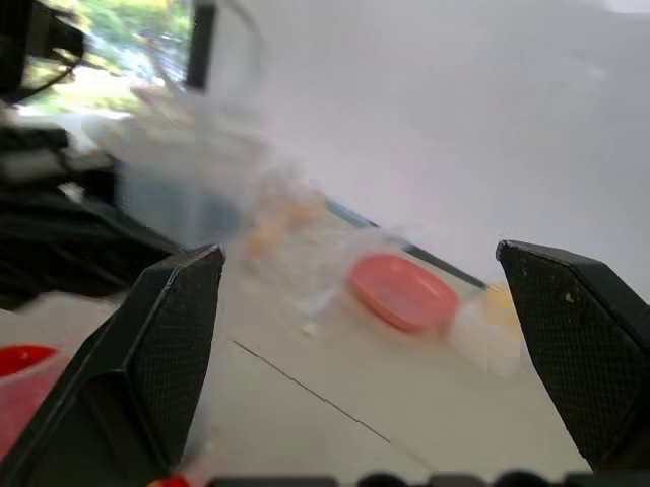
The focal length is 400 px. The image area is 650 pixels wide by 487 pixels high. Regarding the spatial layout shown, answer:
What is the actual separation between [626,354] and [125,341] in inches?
3.04

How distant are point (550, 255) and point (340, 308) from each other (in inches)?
16.21

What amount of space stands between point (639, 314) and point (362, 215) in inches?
26.44

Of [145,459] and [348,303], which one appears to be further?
[348,303]

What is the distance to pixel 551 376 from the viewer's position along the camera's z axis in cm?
8.0

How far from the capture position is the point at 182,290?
0.07 m

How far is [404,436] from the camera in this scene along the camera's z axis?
1.151ft

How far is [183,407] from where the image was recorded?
72 mm

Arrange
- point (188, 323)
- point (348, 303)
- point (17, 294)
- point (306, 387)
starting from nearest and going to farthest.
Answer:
point (188, 323) → point (17, 294) → point (306, 387) → point (348, 303)

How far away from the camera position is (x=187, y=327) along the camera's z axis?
76 millimetres

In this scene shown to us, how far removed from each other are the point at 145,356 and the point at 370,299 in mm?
444

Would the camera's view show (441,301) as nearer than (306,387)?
No

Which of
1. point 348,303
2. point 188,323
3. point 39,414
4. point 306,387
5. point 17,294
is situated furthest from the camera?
point 348,303

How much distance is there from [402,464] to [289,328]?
0.17m

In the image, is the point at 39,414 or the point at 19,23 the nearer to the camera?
the point at 39,414

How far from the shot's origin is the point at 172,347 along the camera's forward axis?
0.229 feet

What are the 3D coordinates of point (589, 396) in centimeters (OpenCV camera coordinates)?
(4.7, 2.7, 6.9)

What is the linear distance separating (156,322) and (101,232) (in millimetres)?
81

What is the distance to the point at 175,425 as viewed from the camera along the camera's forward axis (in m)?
0.07

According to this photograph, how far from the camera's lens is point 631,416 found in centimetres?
6.1

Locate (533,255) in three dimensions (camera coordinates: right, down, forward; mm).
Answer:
(47, 3, 87)

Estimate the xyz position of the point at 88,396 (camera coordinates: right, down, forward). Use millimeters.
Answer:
(-33, 22, 56)

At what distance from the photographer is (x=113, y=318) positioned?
66 millimetres
